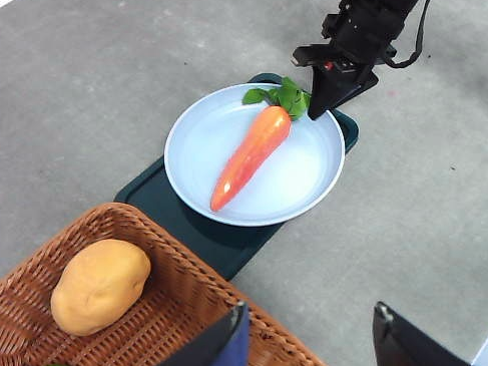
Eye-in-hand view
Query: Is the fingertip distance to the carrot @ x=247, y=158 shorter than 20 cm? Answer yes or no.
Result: No.
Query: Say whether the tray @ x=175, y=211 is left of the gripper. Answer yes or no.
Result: Yes.
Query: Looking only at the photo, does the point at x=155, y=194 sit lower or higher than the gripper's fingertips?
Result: Higher.
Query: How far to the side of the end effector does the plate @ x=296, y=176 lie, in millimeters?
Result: Left 19 mm.
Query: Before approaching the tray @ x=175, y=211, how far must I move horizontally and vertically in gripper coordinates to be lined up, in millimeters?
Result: Left 151 mm; down 89 mm.
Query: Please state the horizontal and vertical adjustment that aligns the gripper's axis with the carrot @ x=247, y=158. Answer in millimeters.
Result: Left 72 mm; down 34 mm.
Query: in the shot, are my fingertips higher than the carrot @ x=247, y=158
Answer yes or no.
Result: No.
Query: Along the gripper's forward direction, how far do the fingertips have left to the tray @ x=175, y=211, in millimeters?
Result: 362 mm.
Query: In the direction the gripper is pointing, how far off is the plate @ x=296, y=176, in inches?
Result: 15.6 in.
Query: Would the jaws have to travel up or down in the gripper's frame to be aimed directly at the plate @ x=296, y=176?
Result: Down.
